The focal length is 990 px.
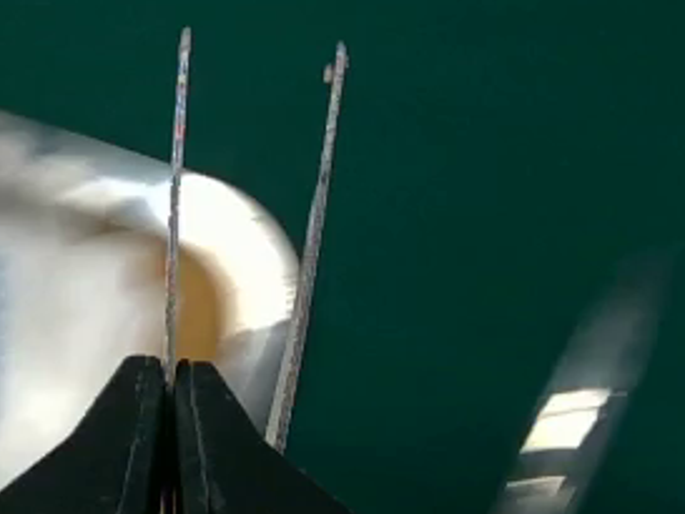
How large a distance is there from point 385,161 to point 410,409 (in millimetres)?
69

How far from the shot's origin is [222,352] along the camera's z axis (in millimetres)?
272

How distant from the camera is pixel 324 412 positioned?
0.897ft

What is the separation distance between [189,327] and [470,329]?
3.00 inches

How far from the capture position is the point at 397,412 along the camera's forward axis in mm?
273

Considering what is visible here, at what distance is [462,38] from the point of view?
0.287 meters

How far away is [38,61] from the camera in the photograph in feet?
0.951

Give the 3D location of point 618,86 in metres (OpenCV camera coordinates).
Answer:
(0.074, -0.047, 0.284)

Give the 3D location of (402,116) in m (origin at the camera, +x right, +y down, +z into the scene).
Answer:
(0.016, -0.040, 0.285)

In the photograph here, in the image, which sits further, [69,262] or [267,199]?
[267,199]

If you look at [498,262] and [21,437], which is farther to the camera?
[498,262]

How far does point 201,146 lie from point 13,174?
55mm

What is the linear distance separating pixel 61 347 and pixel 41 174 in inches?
1.91

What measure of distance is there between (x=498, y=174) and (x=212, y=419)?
183mm

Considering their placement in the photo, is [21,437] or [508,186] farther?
[508,186]

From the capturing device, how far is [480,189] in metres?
0.281

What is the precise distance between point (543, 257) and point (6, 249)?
14.5 centimetres

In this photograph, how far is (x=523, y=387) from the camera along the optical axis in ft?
0.896

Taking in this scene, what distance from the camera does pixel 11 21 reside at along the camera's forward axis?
0.956 ft

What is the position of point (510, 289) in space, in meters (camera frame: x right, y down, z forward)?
(0.044, 0.009, 0.277)

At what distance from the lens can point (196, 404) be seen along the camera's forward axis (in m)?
0.118
